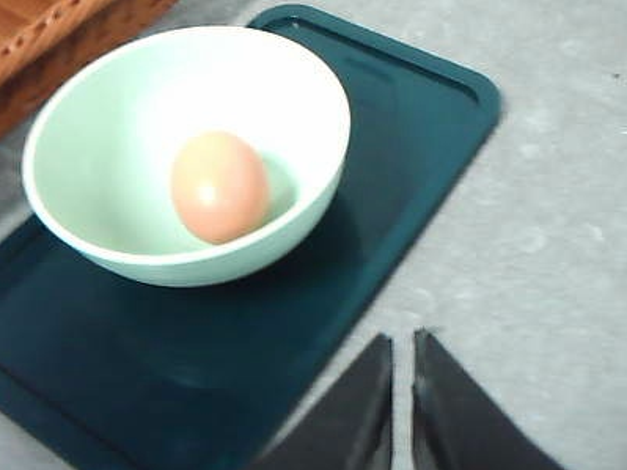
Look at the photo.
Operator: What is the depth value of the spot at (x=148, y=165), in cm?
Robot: around 34.6 cm
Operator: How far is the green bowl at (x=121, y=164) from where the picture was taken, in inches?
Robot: around 13.4 in
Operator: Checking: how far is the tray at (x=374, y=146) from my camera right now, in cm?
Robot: around 36.8 cm
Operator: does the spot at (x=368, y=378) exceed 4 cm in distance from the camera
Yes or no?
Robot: yes
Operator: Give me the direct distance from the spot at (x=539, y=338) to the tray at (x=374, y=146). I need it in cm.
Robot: around 13.0 cm
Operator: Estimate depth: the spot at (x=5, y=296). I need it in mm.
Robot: around 340 mm
